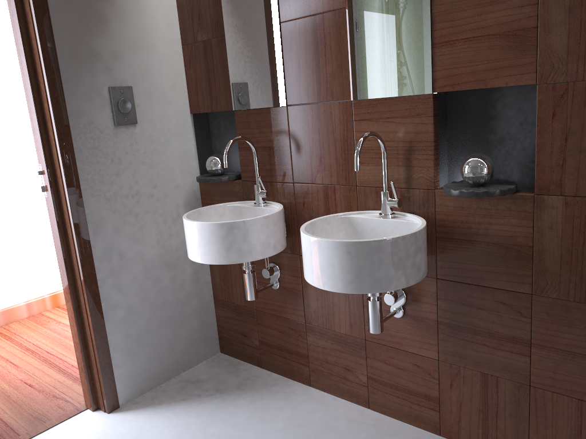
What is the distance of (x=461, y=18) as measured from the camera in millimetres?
1539

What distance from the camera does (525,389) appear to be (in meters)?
1.67

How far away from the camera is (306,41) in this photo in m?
1.93

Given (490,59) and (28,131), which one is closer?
(490,59)

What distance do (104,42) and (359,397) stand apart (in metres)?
1.84

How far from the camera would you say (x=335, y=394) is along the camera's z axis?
2243 millimetres

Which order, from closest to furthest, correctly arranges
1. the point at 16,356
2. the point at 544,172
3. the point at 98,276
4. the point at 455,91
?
1. the point at 544,172
2. the point at 455,91
3. the point at 98,276
4. the point at 16,356

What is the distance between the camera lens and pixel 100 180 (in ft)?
7.04

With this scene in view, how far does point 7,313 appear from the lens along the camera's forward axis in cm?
338

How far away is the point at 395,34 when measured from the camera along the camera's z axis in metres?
1.68

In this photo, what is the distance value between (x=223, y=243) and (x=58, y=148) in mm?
769

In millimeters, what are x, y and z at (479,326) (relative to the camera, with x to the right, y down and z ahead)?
(634, 362, 1722)

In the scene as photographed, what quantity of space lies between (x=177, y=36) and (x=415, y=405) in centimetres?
192

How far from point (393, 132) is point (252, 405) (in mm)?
1327

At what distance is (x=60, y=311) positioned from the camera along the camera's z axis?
11.6 ft

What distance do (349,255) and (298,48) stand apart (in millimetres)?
900

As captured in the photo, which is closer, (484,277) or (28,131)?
(484,277)

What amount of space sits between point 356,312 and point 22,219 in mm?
2524

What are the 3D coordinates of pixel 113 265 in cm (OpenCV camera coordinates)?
(-79, 20, 222)

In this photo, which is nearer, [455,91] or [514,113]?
[514,113]

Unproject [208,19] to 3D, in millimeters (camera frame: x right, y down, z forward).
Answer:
(-376, -887, 2245)

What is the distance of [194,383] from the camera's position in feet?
8.07

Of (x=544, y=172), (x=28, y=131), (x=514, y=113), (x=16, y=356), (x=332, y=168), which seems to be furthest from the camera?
(x=28, y=131)
